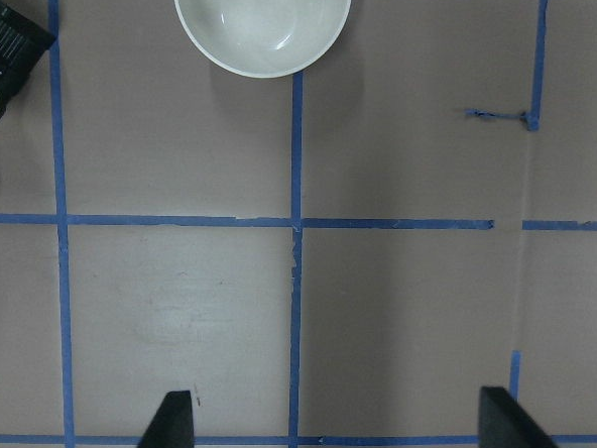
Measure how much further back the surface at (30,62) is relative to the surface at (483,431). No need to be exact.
310 mm
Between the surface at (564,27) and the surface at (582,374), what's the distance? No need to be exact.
367 mm
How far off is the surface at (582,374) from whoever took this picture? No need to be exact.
510 mm
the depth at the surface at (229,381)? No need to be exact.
496 mm
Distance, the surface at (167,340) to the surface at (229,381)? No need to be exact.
79 mm
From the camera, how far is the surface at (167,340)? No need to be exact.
489 mm
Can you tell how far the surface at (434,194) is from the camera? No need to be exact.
484 mm
